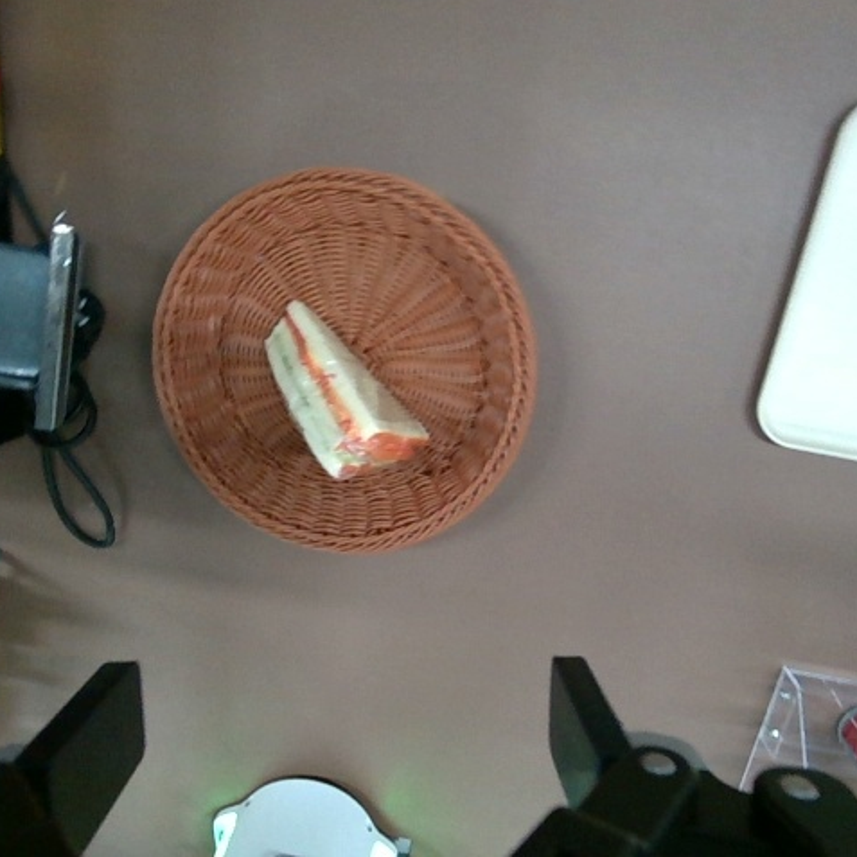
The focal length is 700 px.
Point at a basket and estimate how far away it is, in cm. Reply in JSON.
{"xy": [457, 286], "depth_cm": 54.3}
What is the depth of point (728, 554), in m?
0.60
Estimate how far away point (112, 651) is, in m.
0.68
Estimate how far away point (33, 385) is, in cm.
54.8
